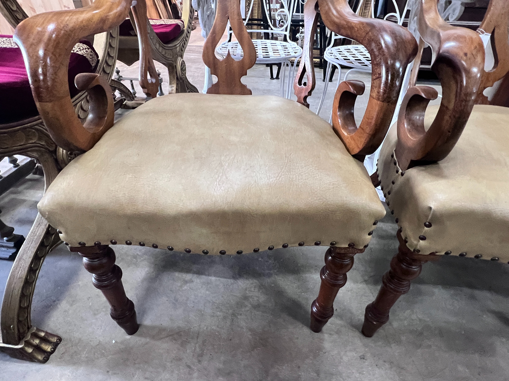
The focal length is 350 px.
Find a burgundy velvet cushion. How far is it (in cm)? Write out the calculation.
Pixel: (157, 28)
Edges: (119, 28), (180, 30)
Span in pixels = sqrt((180 - 119)^2 + (30 - 28)^2) = 61 px
Physical span ≈ 27.4 cm
Depth = focal length * physical span / span in pixels = 350 * 27.4 / 61 = 157.2 cm
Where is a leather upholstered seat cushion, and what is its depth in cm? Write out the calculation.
Pixel: (216, 180)
Edges: (51, 185), (369, 177)
Span in pixels = sqrt((369 - 51)^2 + (185 - 177)^2) = 318 px
Physical span ≈ 58.9 cm
Depth = focal length * physical span / span in pixels = 350 * 58.9 / 318 = 64.8 cm
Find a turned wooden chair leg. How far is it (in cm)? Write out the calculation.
Pixel: (393, 286)
Edges: (364, 335), (414, 252)
Span in pixels = sqrt((414 - 364)^2 + (335 - 252)^2) = 97 px
Physical span ≈ 21.3 cm
Depth = focal length * physical span / span in pixels = 350 * 21.3 / 97 = 76.9 cm
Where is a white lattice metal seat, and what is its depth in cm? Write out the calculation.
Pixel: (263, 50)
Edges: (216, 50), (301, 52)
Span in pixels = sqrt((301 - 216)^2 + (52 - 50)^2) = 85 px
Physical span ≈ 38.4 cm
Depth = focal length * physical span / span in pixels = 350 * 38.4 / 85 = 158.1 cm
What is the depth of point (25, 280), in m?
0.872
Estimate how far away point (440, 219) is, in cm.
63.5
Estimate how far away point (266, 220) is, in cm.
63.4
